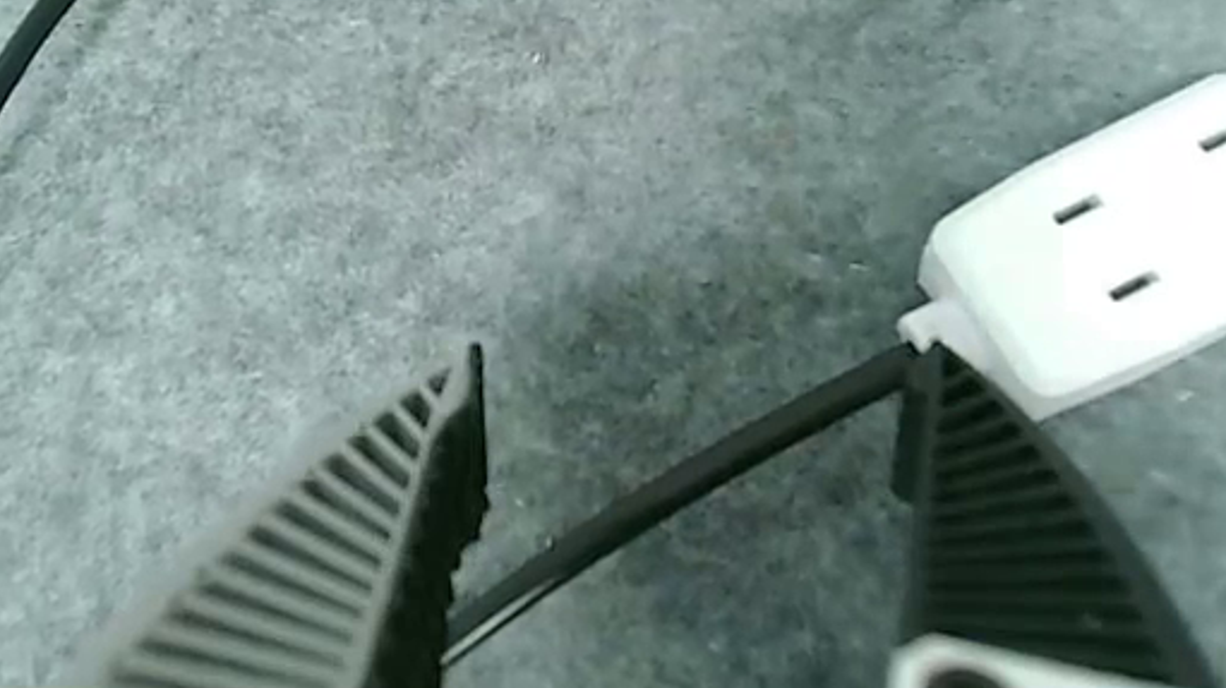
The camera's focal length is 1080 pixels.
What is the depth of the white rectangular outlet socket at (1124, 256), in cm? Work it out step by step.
Physical size ≈ 2.9 cm
Endpoints: (1068, 145), (1177, 361)
Size in pixels = √((1177 - 1068)² + (361 - 145)²) = 242 px
Depth = focal length × physical size / size in pixels = 1080 × 2.9 / 242 = 12.9 cm
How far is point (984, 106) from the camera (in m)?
0.152
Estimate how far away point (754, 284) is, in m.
0.153
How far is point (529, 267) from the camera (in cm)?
16.1
